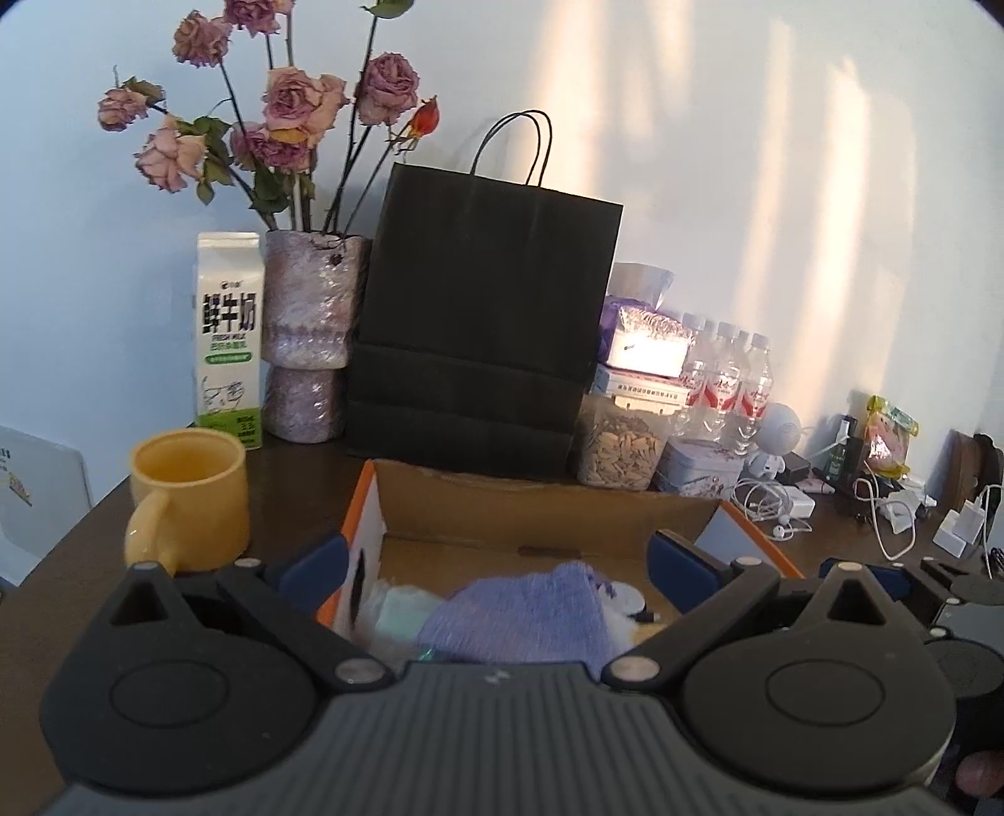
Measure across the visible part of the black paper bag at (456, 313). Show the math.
Real size ≈ 25.4 cm
Opposite edges: (364, 296), (596, 339)
Apparent size = √((596 - 364)² + (339 - 296)²) = 236 px
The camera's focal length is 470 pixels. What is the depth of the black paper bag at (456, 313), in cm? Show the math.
Distance from the camera = focal length × real size / apparent size = 470 × 25.4 / 236 = 50.6 cm
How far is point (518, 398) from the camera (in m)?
0.52
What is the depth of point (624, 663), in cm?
6.0
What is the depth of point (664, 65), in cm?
49.4
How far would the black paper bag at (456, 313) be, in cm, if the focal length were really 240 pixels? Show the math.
Distance from the camera = focal length × real size / apparent size = 240 × 25.4 / 236 = 25.8 cm
